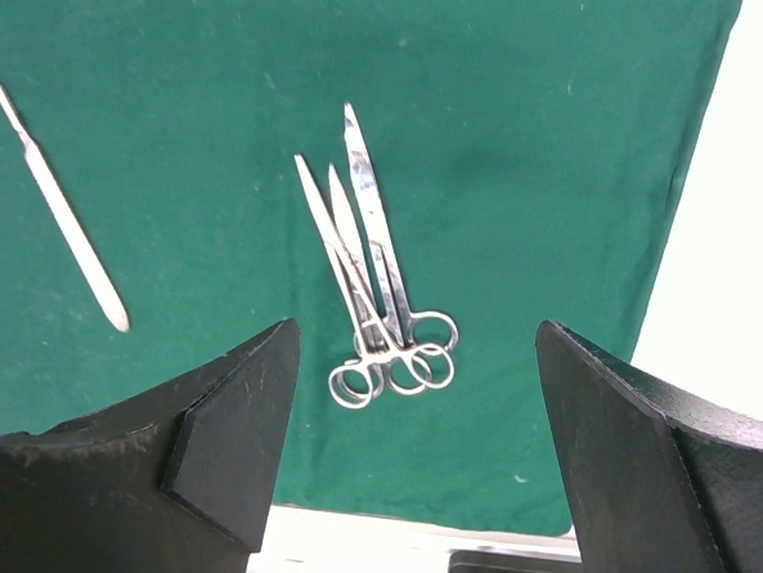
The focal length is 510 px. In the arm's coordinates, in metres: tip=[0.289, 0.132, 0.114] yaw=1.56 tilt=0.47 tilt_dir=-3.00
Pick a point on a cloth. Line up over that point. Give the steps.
Cloth: pixel (528, 90)
Where the gripper would land: (436, 225)
Offset right in the picture ≈ 0.038 m
Offset up in the picture ≈ 0.060 m
Picture right, in the arm's axes = (cos(yaw), sin(yaw)) = (cos(1.56), sin(1.56)) = (0.011, 1.000)
Picture up, in the arm's axes = (-sin(yaw), cos(yaw)) = (-1.000, 0.011)
Move = offset right × picture right + offset up × picture up = 0.038 × (0.011, 1.000) + 0.060 × (-1.000, 0.011) = (-0.060, 0.039) m
Goal = tip + move = (0.289, 0.132) + (-0.060, 0.039) = (0.229, 0.171) m
Distance to move = √((-0.060)² + 0.039²) = 0.072 m
Already lined up (within 0.02 m)? 0.072 ≥ 0.02, so no
